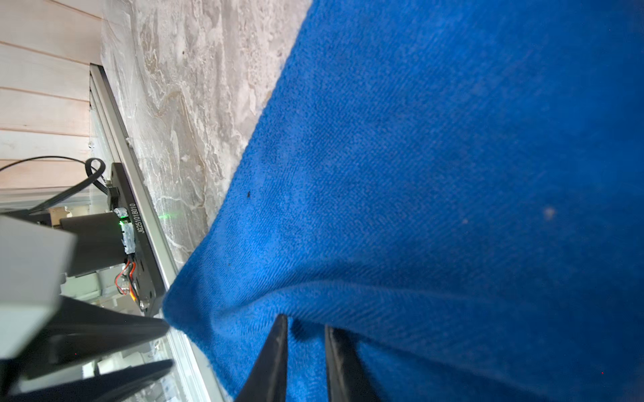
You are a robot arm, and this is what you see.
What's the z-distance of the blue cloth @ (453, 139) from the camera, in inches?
2.3 in
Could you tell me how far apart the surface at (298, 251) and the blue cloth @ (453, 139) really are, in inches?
2.6 in
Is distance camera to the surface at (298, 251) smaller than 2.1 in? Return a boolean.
False
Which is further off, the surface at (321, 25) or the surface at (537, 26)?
The surface at (321, 25)
